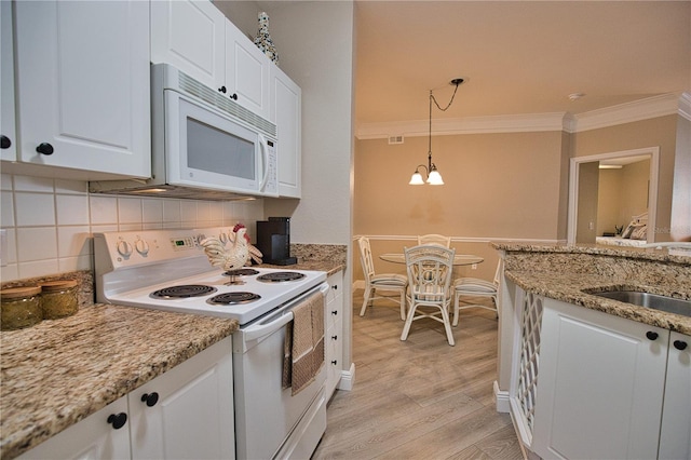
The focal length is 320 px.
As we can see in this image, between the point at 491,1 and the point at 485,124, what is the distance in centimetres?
261

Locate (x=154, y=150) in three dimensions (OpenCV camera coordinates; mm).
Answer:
(-684, -285, 1140)

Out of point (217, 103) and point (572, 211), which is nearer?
point (217, 103)

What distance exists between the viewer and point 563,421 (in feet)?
4.49

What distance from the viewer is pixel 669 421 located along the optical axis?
3.51 ft

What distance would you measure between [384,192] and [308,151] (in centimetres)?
292

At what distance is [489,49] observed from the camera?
9.00 feet

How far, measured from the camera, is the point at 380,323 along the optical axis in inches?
139

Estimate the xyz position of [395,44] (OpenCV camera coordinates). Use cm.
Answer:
(43, -158, 270)

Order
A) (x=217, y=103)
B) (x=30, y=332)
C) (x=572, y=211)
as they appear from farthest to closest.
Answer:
(x=572, y=211)
(x=217, y=103)
(x=30, y=332)

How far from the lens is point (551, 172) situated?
442 cm

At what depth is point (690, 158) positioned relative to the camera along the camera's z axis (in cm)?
379

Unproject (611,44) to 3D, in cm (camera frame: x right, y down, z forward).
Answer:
(222, -154, 265)

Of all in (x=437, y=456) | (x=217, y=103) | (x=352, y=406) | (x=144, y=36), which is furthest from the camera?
(x=352, y=406)

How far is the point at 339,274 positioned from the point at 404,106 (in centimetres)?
293

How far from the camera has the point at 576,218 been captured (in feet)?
14.8

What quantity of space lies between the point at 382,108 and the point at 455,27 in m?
1.85

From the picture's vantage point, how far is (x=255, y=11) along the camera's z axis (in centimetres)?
225

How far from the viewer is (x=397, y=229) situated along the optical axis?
5008 millimetres

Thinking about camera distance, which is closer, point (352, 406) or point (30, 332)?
point (30, 332)

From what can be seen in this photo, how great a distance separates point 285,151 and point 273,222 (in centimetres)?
48

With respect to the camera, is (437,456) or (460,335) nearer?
(437,456)

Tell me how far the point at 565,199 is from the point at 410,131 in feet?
7.85
